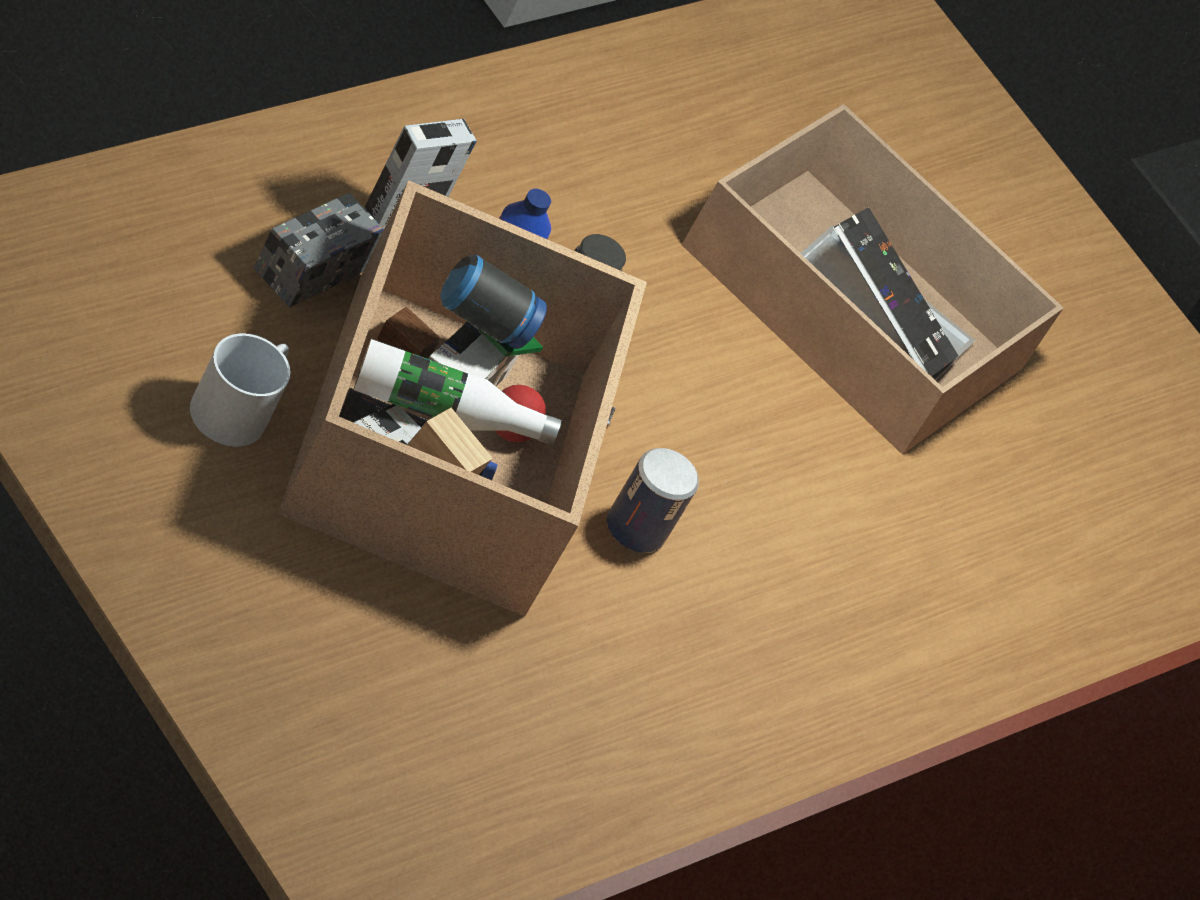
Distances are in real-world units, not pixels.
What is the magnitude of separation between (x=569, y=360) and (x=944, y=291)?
22.61 inches

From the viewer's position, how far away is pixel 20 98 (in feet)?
19.86

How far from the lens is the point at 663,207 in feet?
17.75

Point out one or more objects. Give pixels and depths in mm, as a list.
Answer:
- bottle (446, 392): 4877 mm
- block (409, 334): 5061 mm

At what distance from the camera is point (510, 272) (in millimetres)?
5082

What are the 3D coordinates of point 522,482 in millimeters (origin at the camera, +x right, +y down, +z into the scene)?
(-89, 37, 5032)

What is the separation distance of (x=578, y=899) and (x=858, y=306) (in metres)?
1.21

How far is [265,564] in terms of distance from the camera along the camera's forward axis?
4.82m

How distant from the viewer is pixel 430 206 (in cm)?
503.3

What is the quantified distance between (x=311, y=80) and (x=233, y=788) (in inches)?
74.59

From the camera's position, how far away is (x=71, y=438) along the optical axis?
483.1 cm

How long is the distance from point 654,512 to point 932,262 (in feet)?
2.25

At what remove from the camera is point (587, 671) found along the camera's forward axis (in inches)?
192.63

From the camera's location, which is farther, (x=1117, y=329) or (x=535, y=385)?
(x=1117, y=329)

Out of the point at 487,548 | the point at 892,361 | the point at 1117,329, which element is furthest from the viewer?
the point at 1117,329

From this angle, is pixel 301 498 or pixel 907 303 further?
pixel 907 303

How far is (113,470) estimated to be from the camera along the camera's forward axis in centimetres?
482.4

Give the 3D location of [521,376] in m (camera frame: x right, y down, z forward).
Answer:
(-0.092, -0.086, 5.136)
